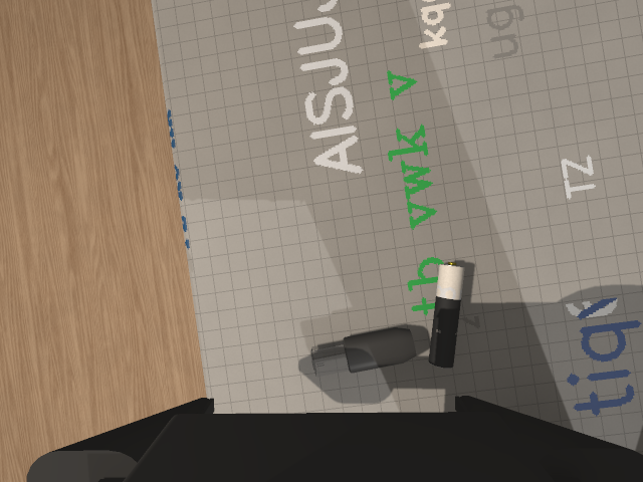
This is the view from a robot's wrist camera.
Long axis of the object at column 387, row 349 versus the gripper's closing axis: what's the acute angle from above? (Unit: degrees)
Around 11 degrees
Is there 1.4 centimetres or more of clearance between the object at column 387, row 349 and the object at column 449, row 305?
No
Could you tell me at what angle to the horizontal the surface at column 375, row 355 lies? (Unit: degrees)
Around 1 degree
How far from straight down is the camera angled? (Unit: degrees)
Around 3 degrees
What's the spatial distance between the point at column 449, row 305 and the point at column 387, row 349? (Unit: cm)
Around 3.3 centimetres
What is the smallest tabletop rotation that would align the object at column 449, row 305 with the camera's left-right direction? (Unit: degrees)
Around 83 degrees
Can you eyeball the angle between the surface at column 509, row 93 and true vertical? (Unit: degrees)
Around 90 degrees
